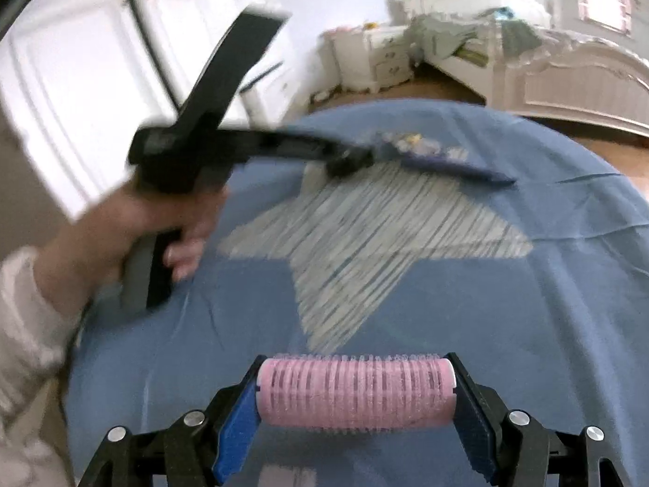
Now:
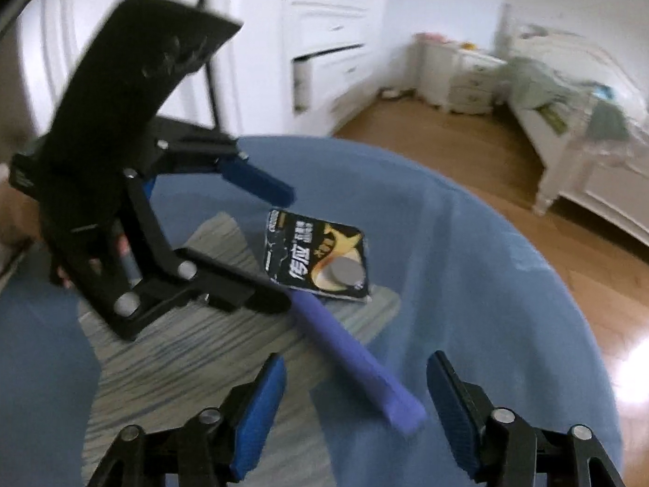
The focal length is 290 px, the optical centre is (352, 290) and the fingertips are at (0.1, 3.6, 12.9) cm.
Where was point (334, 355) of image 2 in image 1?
[453, 171]
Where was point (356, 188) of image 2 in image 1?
[393, 120]
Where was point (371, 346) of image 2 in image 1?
[468, 167]
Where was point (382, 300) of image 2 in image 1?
[456, 150]
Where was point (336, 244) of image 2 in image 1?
[412, 138]
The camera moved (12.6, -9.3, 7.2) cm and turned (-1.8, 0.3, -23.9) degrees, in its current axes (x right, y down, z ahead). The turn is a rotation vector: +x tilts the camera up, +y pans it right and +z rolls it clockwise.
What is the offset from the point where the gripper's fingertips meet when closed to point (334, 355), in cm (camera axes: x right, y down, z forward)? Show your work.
Same point in image 1: (453, 171)
Lens distortion: too large to triangulate
Depth by eye ≈ 13.6 cm
Right of the camera = (x - centre x) * depth / focal length = (334 - 352) * 13.6 / 290 = -0.8 cm
Down from the camera = (y - centre y) * depth / focal length = (355 - 290) * 13.6 / 290 = 3.0 cm
From the fingertips = (right, down, depth) - fingertips = (-0.8, 3.0, 13.6) - (0.1, 3.6, 12.9) = (-0.9, -0.6, 0.7) cm
Between the fingers? maybe
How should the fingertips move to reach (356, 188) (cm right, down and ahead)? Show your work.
Same point in image 1: (393, 120)
Lens distortion: too large to triangulate
Depth by eye ≈ 21.7 cm
Right of the camera ≈ 0.3 cm
Down from the camera ≈ -8.0 cm
From the fingertips = (right, down, depth) - fingertips = (0.3, -8.0, 21.7) - (0.1, 3.6, 12.9) = (0.2, -11.6, 8.8) cm
Between the fingers? no
